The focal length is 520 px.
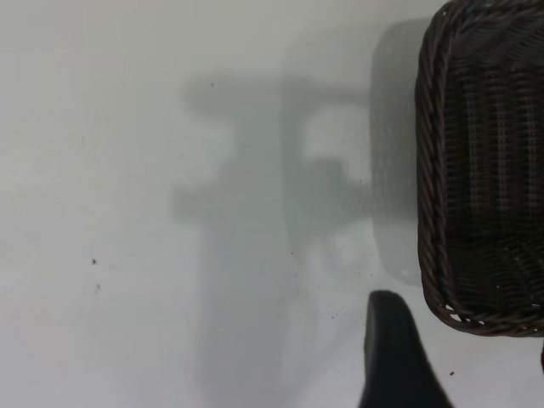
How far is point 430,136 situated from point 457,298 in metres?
0.10

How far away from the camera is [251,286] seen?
0.41 m

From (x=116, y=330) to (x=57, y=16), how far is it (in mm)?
242

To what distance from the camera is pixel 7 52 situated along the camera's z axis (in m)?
0.39

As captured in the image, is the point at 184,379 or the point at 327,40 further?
the point at 184,379

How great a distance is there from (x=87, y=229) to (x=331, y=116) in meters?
0.21

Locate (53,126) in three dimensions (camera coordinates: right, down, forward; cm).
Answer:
(-16.9, -6.4, 39.7)

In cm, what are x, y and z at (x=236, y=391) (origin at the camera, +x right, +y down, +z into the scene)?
(-3.3, 14.6, 42.2)

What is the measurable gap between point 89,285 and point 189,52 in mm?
196

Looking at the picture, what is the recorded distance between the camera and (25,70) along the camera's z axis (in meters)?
0.39

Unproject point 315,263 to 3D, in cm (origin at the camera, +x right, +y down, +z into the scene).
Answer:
(3.0, 4.2, 41.1)

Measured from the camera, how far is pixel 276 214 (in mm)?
406

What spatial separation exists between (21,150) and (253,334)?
228 mm

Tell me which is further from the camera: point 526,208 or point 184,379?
point 184,379

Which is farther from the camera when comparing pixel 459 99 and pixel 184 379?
pixel 184 379

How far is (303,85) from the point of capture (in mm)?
396

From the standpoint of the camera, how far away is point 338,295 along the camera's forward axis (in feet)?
1.36

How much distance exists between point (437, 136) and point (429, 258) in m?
0.07

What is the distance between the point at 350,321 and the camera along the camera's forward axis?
0.42 m

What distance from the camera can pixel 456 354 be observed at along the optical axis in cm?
42.1

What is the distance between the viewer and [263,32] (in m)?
0.39
